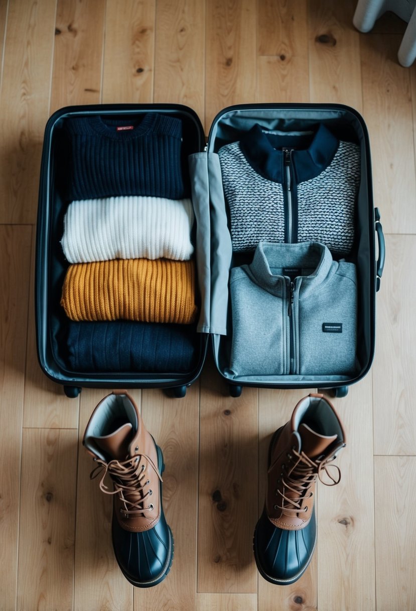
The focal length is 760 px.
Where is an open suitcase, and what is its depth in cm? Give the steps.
Pixel: (206, 245)
Edges: (35, 280), (377, 209)
Size in the image = √((377 − 35)² + (280 − 209)²) = 349 px
Physical size ≈ 75.9 cm
Distance = focal length × physical size ÷ size in the image = 760 × 75.9 ÷ 349 = 165.3 cm
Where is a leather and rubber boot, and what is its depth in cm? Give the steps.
Pixel: (132, 487)
Edges: (112, 394), (152, 585)
Size in the image = √((152 − 112)² + (585 − 394)²) = 195 px
Physical size ≈ 40.1 cm
Distance = focal length × physical size ÷ size in the image = 760 × 40.1 ÷ 195 = 156.3 cm
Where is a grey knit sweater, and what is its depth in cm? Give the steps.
Pixel: (290, 188)
Edges: (223, 180), (355, 198)
Size in the image = √((355 − 223)² + (198 − 180)²) = 133 px
Physical size ≈ 29.2 cm
Distance = focal length × physical size ÷ size in the image = 760 × 29.2 ÷ 133 = 166.9 cm
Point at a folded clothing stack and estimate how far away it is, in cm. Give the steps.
Pixel: (129, 246)
Edges: (123, 119), (134, 369)
Size in the image = √((134 − 123)² + (369 − 119)²) = 250 px
Physical size ≈ 53.1 cm
Distance = focal length × physical size ÷ size in the image = 760 × 53.1 ÷ 250 = 161.4 cm
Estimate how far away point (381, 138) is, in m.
1.79
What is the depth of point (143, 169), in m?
1.61
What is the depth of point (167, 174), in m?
1.62
